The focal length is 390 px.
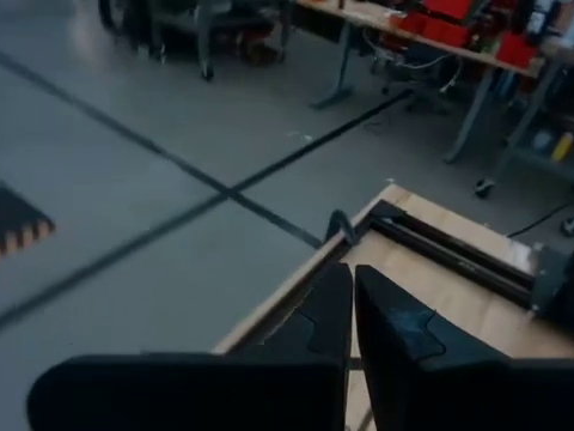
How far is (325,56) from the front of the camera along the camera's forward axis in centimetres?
469.3

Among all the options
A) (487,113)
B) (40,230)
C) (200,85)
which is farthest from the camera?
(487,113)

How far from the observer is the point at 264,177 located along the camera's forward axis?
243.1 cm

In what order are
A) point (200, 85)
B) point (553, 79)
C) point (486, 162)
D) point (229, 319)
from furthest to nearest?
point (200, 85) → point (486, 162) → point (553, 79) → point (229, 319)

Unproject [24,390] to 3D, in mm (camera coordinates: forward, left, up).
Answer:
(1281, 817, -549)

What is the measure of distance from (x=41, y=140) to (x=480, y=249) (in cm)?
254.0

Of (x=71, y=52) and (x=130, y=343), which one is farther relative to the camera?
(x=71, y=52)

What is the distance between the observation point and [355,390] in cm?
48.0

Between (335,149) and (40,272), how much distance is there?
196.0 centimetres

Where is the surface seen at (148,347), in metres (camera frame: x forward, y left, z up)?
(1.442, 0.494, -0.478)

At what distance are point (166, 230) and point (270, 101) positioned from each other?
1836mm

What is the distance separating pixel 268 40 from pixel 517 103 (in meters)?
2.81

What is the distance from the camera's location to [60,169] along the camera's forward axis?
222.0 centimetres

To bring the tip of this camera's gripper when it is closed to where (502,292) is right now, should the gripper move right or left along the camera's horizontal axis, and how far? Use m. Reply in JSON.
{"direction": "right", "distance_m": 0.356}

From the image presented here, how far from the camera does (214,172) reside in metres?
2.40

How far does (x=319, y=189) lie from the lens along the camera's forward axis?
95.23 inches

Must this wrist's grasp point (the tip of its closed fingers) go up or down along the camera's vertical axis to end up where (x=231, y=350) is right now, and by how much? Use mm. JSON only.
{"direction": "down", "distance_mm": 149}

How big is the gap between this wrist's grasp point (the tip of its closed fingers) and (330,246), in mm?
567

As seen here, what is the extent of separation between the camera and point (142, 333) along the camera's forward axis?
1.48 meters

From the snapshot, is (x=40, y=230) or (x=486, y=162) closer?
(x=40, y=230)

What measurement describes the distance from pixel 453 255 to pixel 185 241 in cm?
143.9

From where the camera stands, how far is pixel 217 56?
4.07 metres

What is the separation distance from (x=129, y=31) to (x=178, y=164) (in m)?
2.06

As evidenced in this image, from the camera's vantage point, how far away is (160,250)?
1828 millimetres

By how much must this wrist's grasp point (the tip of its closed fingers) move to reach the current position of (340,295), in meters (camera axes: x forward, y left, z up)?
(-0.025, 0.009, 0.003)

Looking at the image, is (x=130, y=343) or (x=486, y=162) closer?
(x=130, y=343)

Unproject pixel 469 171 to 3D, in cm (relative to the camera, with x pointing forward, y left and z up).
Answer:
(290.1, -142.6, 34.1)
